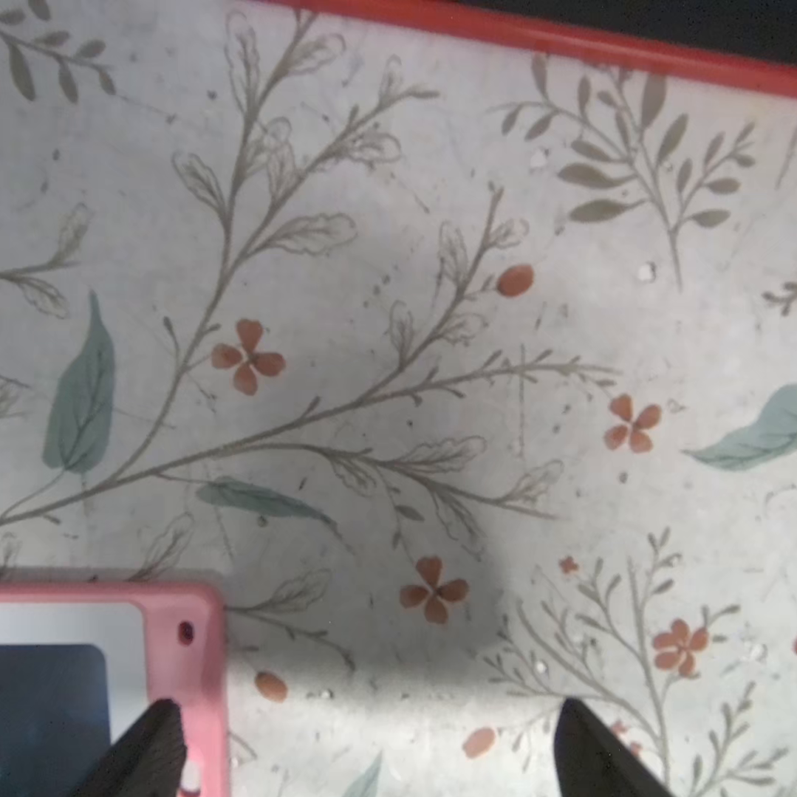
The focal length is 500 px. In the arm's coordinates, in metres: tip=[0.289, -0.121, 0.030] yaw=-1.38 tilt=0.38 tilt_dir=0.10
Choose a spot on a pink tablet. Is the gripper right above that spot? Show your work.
Pink tablet: pixel (204, 668)
Going straight down, the gripper lands at: (362, 677)
Error right in the picture ≈ -0.034 m
Error up in the picture ≈ 0.004 m
Picture right, in the arm's axes = (cos(yaw), sin(yaw)) = (cos(-1.38), sin(-1.38)) = (0.190, -0.982)
Picture up, in the arm's axes = (-sin(yaw), cos(yaw)) = (0.982, 0.190)
Move = error right × picture right + error up × picture up = -0.034 × (0.190, -0.982) + 0.004 × (0.982, 0.190) = (-0.003, 0.034) m
Target = tip + move = (0.289, -0.121) + (-0.003, 0.034) = (0.286, -0.087) m
Length of the move = √((-0.003)² + 0.034²) = 0.034 m
Lined up (within 0.02 m)? 0.034 ≥ 0.02, so no
